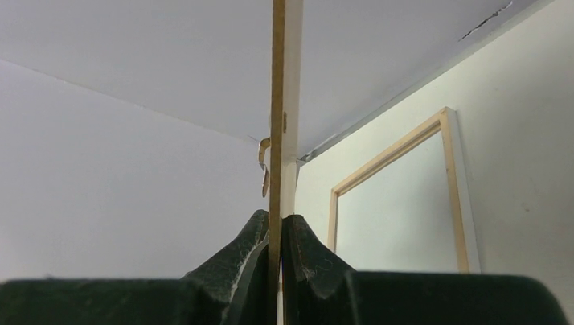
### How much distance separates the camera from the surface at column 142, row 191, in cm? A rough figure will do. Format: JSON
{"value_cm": 92}

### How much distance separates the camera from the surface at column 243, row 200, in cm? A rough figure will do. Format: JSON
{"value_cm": 102}

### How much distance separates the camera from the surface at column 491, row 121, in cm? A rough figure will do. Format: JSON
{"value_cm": 48}

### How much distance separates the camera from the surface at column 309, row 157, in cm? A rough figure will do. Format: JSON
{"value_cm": 106}

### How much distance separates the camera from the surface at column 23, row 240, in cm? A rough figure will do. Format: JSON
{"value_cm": 78}

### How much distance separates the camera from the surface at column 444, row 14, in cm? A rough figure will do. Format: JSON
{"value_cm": 55}

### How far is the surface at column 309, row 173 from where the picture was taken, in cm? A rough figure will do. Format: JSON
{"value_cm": 102}

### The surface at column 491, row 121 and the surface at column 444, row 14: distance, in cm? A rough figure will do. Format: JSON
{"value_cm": 19}

